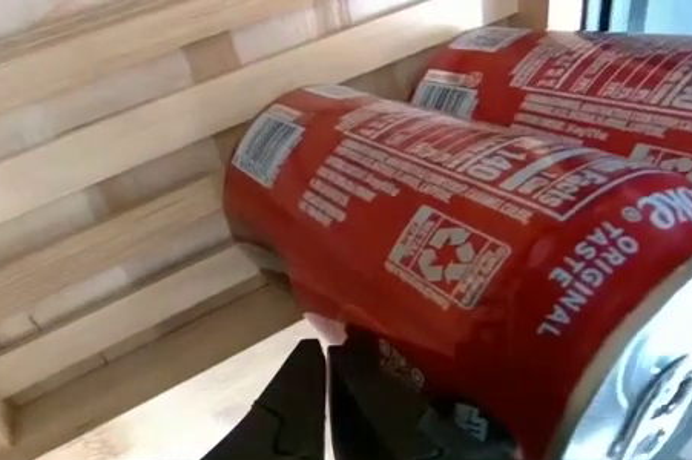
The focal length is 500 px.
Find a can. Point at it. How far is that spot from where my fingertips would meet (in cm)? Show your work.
Where the fingertips would meet: at (339, 360), depth ≈ 10.9 cm
Can: at (548, 269), depth ≈ 7.3 cm
Ahead = object depth - fingertip depth = 7.3 - 10.9 = -3.6 cm
Right of the fingertips ≈ 2.7 cm
Down from the fingertips ≈ -1.9 cm
Straight-line distance = √(ahead² + right² + down²) = √((-3.6)² + 2.7² + (-1.9)²) = 4.9 cm
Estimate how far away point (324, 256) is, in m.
0.107
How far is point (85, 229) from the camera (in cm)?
15.1
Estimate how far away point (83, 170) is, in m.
0.143
